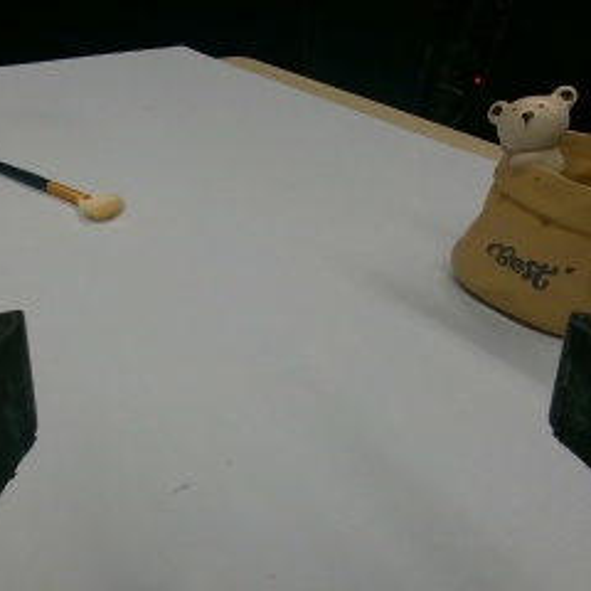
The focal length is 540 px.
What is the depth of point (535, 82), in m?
1.705
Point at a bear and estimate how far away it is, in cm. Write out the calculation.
Pixel: (530, 119)
Endpoints: (533, 97), (533, 163)
Span in the image = 163 - 97 = 66 px
Physical span ~ 2.8 cm
Depth = focal length * physical span / span in the image = 540 * 2.8 / 66 = 22.9 cm
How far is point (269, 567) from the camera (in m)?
0.161
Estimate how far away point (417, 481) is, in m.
0.189
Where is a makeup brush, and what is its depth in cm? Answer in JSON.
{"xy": [99, 205], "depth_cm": 32.5}
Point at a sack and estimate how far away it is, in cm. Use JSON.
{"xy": [552, 252], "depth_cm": 23.9}
